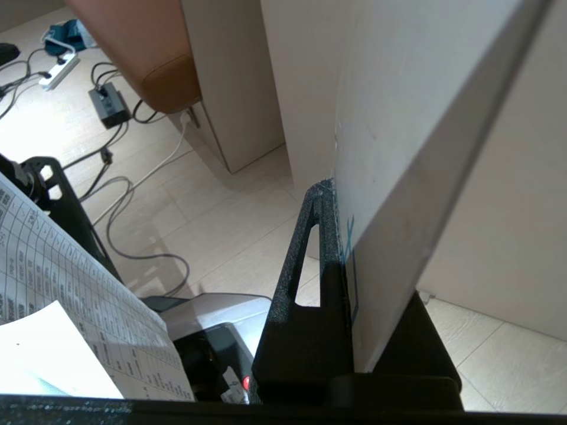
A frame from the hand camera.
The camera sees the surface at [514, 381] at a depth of 0.830 m.
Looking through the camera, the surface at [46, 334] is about 0.196 m away.
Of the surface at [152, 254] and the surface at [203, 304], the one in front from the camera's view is the surface at [203, 304].
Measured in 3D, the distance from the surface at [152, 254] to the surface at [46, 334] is 1.021 m.
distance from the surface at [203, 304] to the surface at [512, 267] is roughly 0.596 m
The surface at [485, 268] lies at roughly 0.747 m from the camera.
